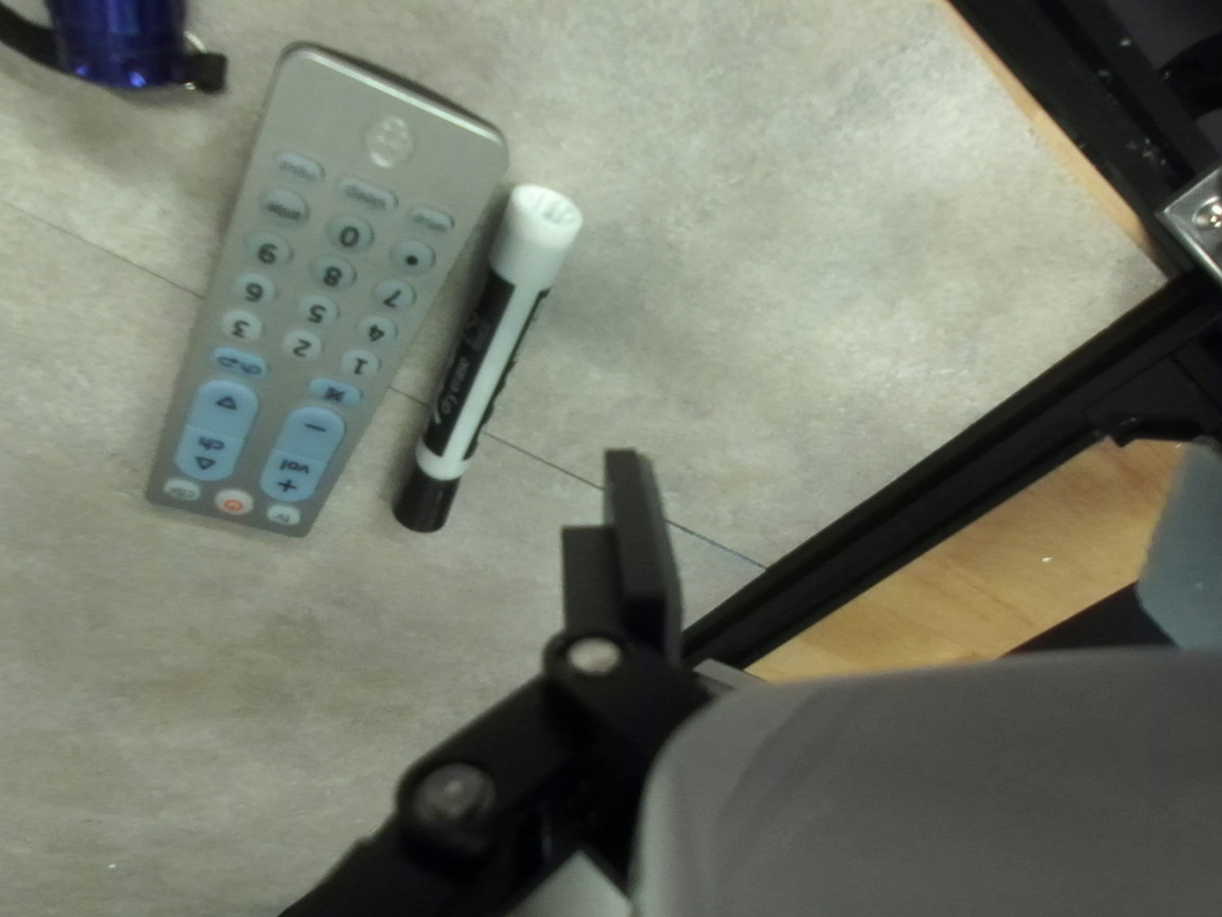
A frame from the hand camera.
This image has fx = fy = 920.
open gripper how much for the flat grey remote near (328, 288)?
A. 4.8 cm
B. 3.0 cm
A.

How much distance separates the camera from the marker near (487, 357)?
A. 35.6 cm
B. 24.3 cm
B.

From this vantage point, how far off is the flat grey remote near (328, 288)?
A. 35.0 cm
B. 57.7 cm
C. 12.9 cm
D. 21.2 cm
D.

